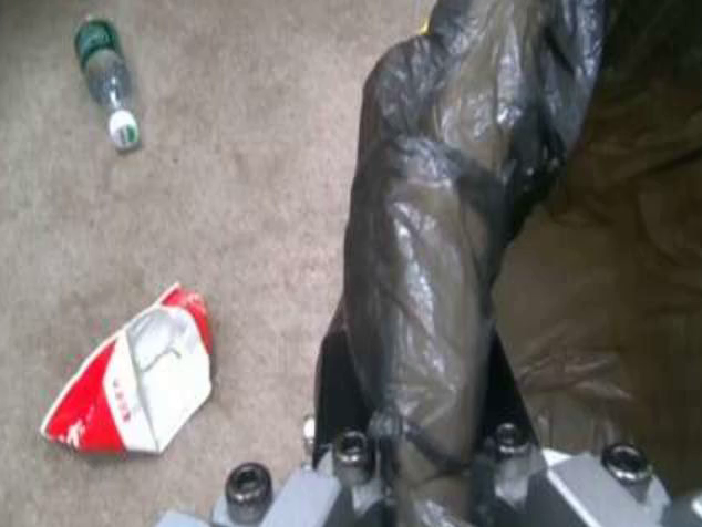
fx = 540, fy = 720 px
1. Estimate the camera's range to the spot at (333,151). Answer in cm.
78.6cm
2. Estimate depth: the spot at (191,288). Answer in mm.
620mm
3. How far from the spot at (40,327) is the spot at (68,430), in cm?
11.9cm
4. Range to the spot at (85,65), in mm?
756mm
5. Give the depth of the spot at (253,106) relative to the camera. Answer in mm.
820mm
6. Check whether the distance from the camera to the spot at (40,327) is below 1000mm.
yes
